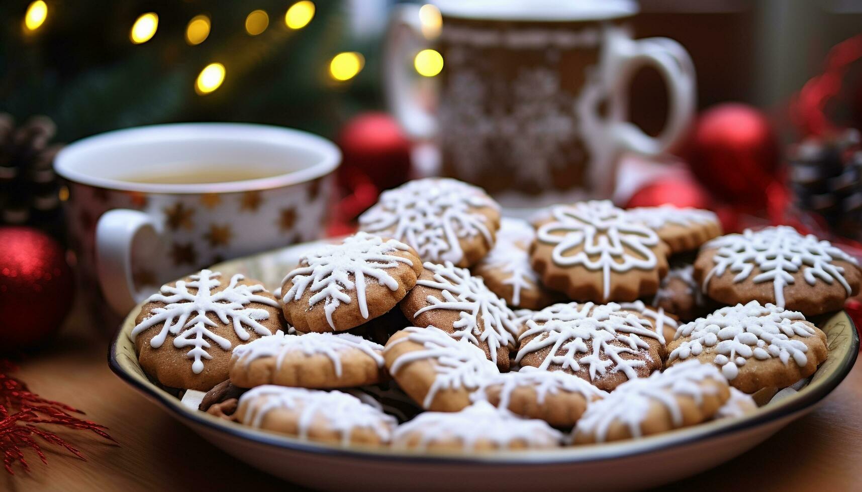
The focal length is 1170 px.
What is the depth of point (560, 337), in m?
0.42
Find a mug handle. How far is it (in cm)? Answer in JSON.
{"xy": [402, 76], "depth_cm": 66.5}
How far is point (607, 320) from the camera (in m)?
0.43
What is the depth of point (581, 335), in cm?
42.1
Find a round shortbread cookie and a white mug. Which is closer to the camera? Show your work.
Round shortbread cookie: pixel (348, 282), depth ~ 41.5 cm
White mug: pixel (189, 211), depth ~ 48.3 cm
Depths: 41.5 < 48.3
Answer: round shortbread cookie
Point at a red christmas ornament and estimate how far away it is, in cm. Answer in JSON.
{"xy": [734, 154], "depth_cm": 67.0}
